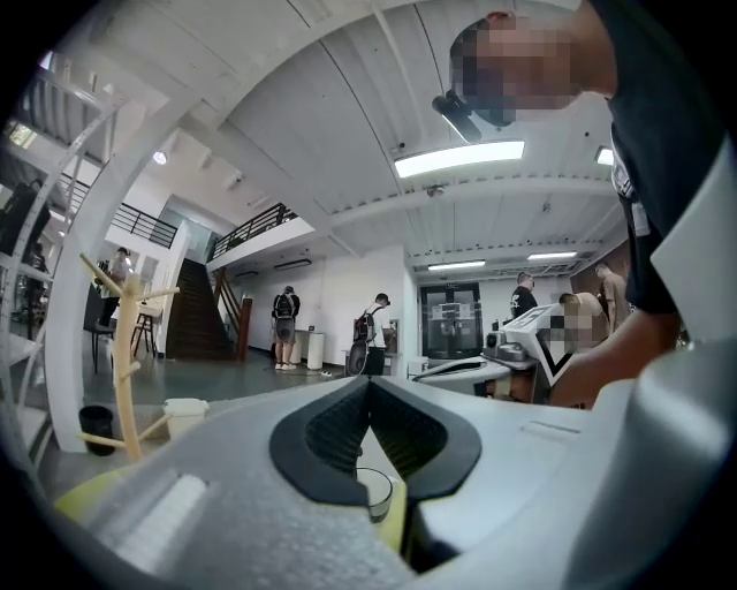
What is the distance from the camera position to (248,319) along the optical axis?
10.815 ft

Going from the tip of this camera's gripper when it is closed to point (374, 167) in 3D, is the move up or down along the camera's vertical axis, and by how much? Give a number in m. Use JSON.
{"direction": "up", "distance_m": 1.631}

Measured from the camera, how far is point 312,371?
3.058 meters

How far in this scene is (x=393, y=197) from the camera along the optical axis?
2361mm

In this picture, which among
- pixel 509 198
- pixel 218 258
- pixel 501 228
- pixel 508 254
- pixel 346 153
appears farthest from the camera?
pixel 218 258

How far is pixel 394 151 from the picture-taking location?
1658 mm

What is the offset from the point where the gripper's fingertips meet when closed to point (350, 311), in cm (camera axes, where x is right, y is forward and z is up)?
(-40.2, 360.1, -34.4)

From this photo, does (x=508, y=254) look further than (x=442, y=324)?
No

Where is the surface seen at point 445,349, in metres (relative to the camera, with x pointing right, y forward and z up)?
(2.283, 4.832, -1.695)

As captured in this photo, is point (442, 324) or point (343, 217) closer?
point (343, 217)

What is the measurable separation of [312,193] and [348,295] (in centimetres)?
219.8

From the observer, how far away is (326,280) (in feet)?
13.591

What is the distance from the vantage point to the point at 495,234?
9.790ft

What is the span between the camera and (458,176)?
1.902 meters

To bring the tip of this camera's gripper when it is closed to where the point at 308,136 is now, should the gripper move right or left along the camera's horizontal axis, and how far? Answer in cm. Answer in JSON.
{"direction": "left", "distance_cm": 67.5}

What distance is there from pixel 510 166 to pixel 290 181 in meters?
2.937

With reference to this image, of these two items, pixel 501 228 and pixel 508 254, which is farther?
pixel 508 254

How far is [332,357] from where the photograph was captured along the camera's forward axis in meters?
3.631

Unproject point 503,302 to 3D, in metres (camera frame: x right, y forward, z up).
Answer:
(4.009, 4.408, -0.273)

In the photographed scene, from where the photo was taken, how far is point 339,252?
4.116 m

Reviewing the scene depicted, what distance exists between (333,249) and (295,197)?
1816mm

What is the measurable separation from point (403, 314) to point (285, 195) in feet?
9.253

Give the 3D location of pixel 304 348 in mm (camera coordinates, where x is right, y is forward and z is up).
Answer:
(-1547, 3937, -1333)

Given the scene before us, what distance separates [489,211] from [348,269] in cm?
307.2

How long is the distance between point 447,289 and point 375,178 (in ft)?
13.638

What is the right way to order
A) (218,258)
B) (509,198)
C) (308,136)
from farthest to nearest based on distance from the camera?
(218,258), (509,198), (308,136)

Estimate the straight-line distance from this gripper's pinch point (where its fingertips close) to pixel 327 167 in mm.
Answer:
2489
